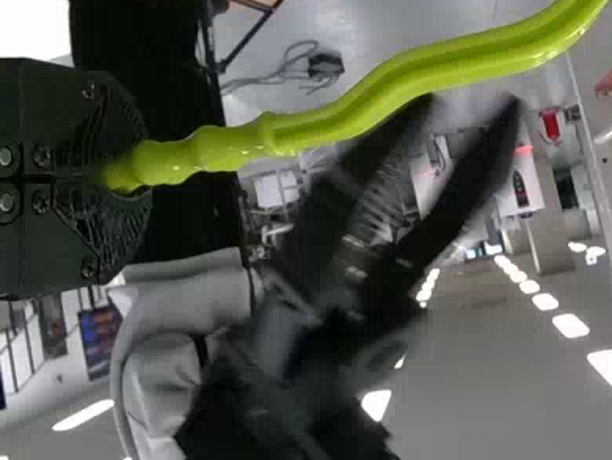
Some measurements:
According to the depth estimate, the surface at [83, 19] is one hundred forty-nine centimetres from the camera.
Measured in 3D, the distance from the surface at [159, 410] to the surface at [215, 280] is thirty-three centimetres.
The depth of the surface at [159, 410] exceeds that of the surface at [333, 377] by one hundred three centimetres.
